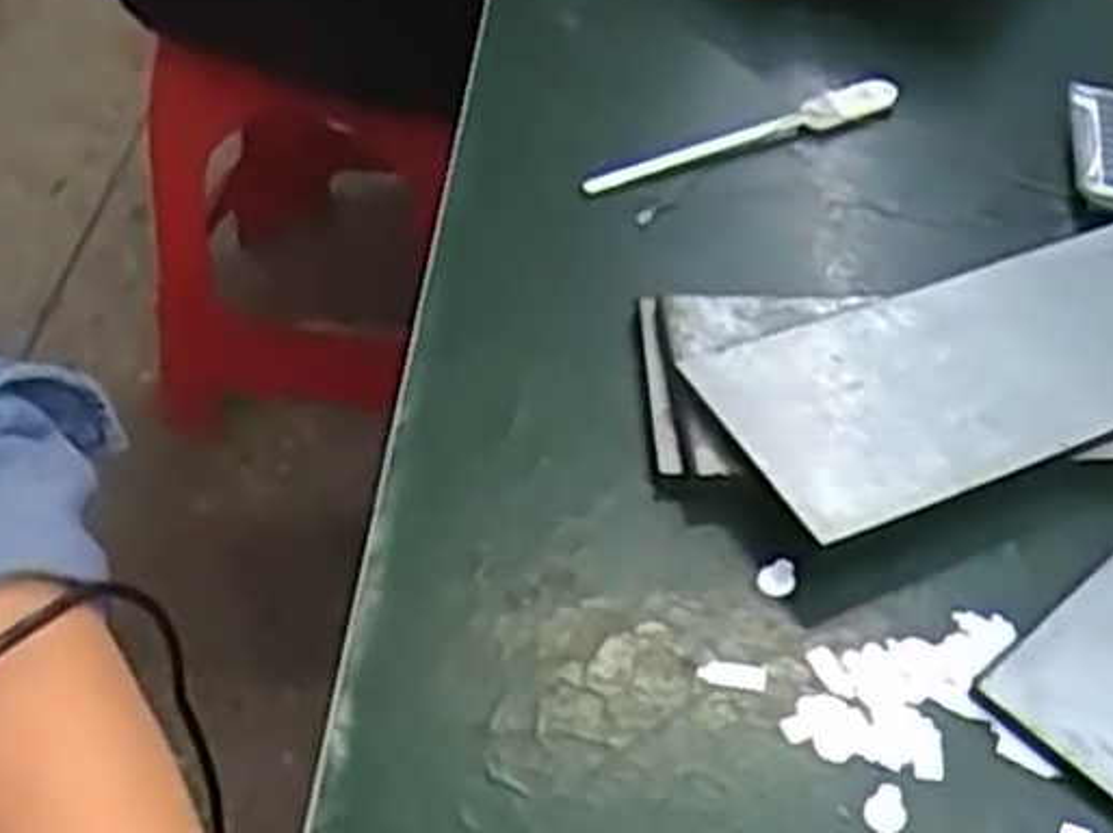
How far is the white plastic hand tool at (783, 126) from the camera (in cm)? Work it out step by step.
Edge pixels: (580, 190), (899, 88)
Physical size parallel to the image plane ~ 13.1 cm
Size in the image = sqrt((899 - 580)**2 + (190 - 88)**2) = 335 px
Focal length ~ 1480 px
Depth = focal length * physical size / size in the image = 1480 * 13.1 / 335 = 57.9 cm
